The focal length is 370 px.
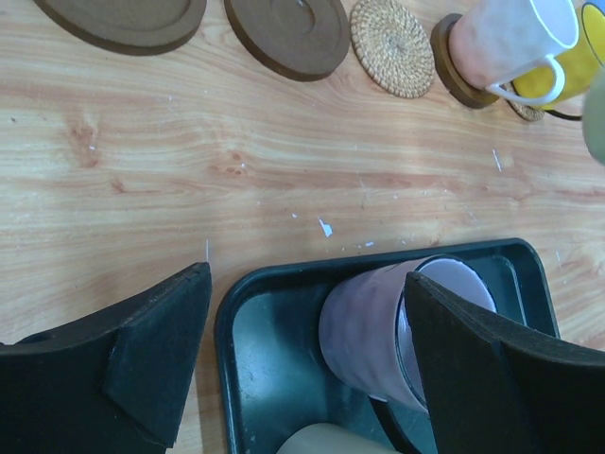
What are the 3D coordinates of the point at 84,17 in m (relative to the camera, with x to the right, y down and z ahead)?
(-0.132, -0.125, 0.215)

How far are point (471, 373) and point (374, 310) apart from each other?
0.118m

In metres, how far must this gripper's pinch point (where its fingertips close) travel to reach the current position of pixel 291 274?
0.087

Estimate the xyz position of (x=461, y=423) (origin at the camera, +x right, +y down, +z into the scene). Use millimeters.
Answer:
(39, 49, 92)

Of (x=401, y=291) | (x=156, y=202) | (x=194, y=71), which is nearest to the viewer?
(x=401, y=291)

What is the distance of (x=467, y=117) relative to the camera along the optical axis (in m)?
0.402

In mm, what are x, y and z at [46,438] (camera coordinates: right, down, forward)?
(-44, 35, 62)

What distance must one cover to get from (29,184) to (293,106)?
18.1 centimetres

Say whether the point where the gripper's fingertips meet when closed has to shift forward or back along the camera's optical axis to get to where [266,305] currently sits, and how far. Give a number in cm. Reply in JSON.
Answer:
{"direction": "forward", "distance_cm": 9.5}

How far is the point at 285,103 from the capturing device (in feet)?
0.936

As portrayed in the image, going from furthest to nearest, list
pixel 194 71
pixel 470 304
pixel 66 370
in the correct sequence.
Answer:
pixel 194 71 → pixel 470 304 → pixel 66 370

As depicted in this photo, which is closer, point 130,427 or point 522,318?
point 130,427

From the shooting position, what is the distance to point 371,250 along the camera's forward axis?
0.301 meters

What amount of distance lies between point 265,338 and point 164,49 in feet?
0.656

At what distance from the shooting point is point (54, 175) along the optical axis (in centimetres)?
20.0

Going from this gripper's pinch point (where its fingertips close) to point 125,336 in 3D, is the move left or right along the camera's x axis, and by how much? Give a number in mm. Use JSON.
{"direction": "left", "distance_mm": 40}

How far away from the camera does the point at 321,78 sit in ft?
0.999

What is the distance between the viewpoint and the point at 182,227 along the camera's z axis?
229 millimetres

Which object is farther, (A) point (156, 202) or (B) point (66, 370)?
(A) point (156, 202)

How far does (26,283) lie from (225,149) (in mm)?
137

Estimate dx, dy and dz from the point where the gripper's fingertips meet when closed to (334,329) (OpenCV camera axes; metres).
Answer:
(0.017, 0.045, 0.087)

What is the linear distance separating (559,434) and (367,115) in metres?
0.298

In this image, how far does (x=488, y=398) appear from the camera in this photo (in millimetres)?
79

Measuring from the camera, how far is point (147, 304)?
10.0 centimetres

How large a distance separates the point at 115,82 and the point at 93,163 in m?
0.055

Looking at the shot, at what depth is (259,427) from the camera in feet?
0.746

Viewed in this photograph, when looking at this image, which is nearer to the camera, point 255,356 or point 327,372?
point 255,356
